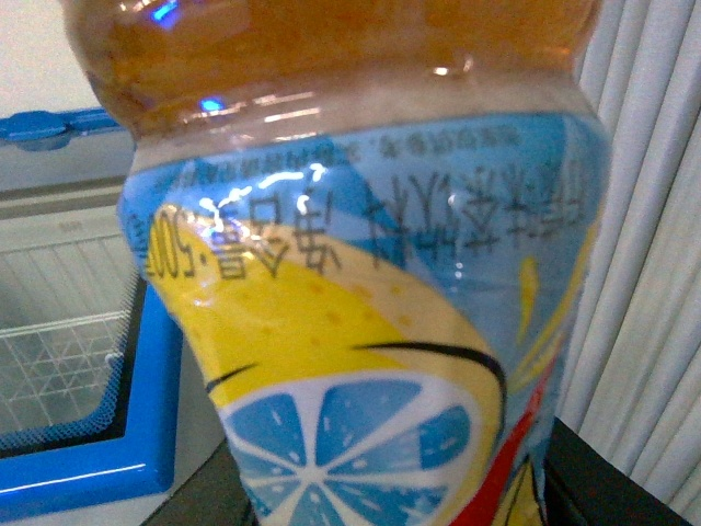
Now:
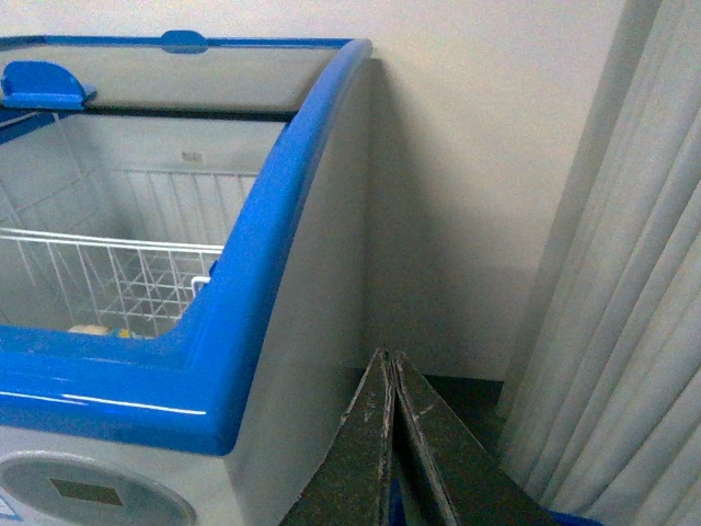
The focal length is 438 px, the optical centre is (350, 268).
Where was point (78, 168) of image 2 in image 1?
out of view
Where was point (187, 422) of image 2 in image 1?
[143, 477]
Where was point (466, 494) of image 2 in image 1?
on the gripper
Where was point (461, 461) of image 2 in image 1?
on the gripper
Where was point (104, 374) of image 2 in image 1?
[66, 462]
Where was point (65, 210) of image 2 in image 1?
out of view
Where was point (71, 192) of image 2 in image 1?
out of view
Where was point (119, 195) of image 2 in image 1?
out of view
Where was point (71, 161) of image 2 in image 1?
out of view
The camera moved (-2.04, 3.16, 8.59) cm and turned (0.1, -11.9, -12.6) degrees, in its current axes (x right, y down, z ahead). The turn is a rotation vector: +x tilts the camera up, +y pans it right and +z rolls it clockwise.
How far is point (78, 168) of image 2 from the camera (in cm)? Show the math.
Match in image 1: out of view, so can't triangulate
Depth by eye ~ 70.4 cm
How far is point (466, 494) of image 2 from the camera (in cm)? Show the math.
Match in image 1: it moves with the camera, so can't triangulate
Depth by eye ~ 6.1 cm
